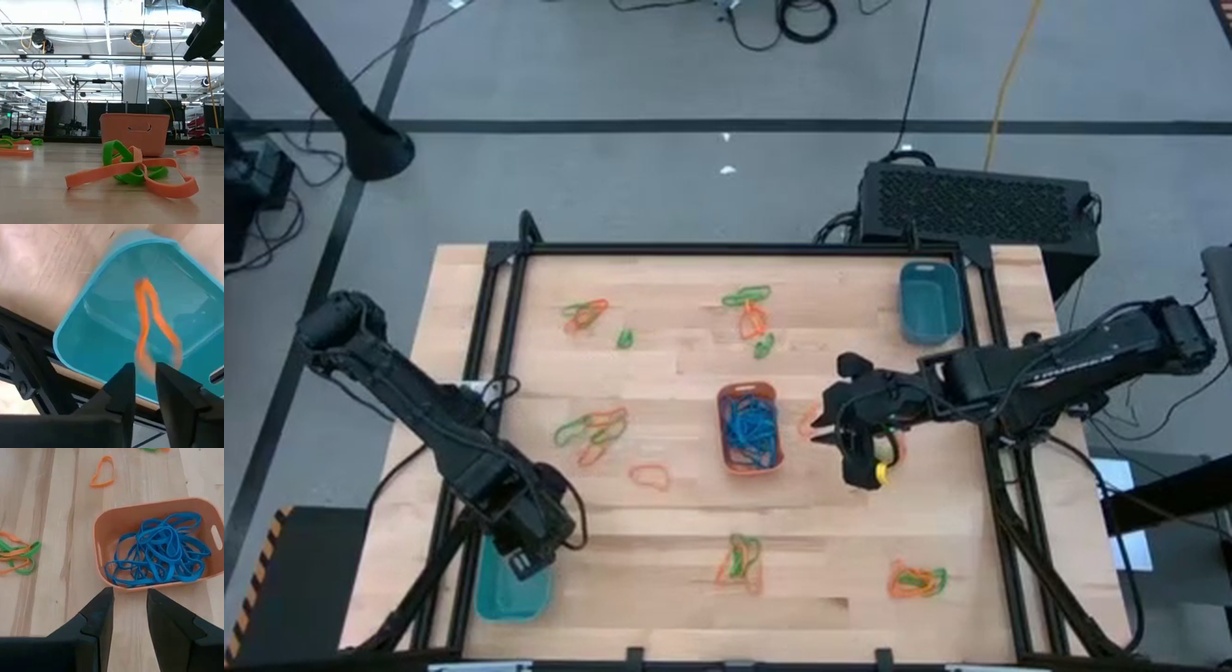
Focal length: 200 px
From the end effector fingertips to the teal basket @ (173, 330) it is 10.4 centimetres.
